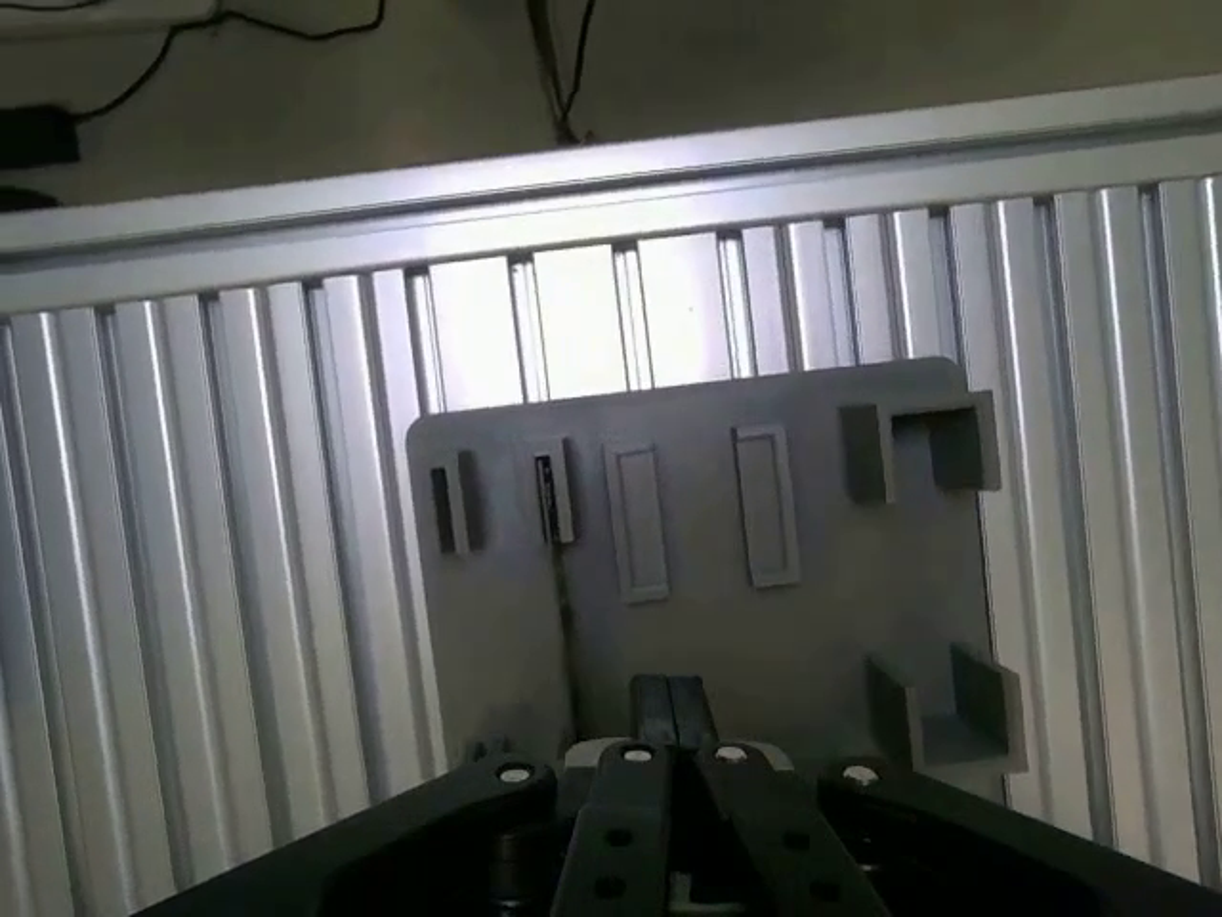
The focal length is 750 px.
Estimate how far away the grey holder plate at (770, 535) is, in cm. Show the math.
Physical size ~ 20.8 cm
Opposite edges: (429, 615), (983, 564)
Apparent size = sqrt((983 - 429)**2 + (615 - 564)**2) = 556 px
Distance from the camera = focal length * physical size / apparent size = 750 * 20.8 / 556 = 28.1 cm
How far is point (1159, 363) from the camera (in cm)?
29.0
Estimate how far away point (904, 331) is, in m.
0.285
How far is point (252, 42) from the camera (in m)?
1.157
